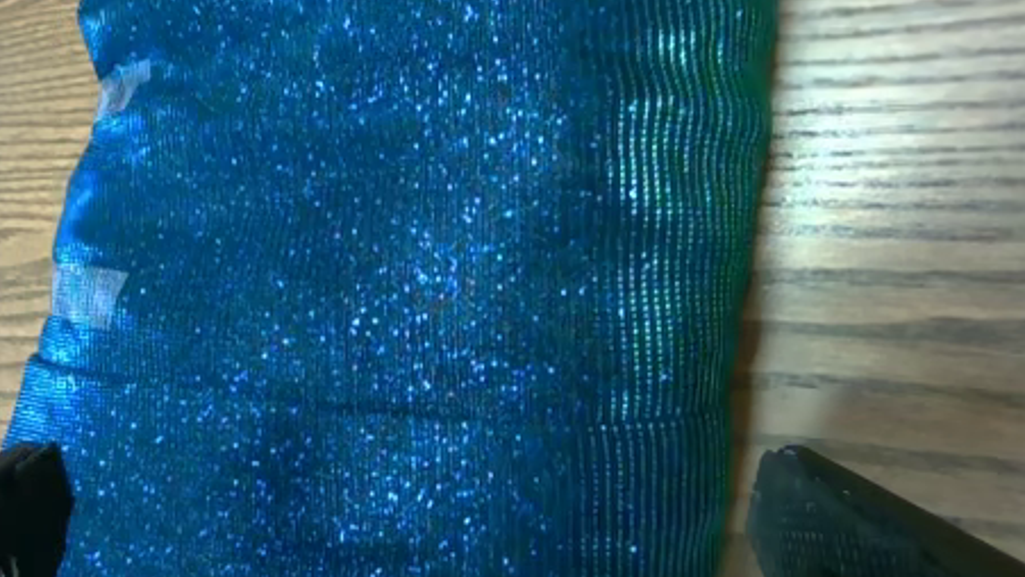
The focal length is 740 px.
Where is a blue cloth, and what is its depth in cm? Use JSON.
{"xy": [378, 385], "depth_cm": 12.2}
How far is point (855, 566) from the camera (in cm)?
7.4
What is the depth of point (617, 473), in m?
0.11
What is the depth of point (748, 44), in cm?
12.4
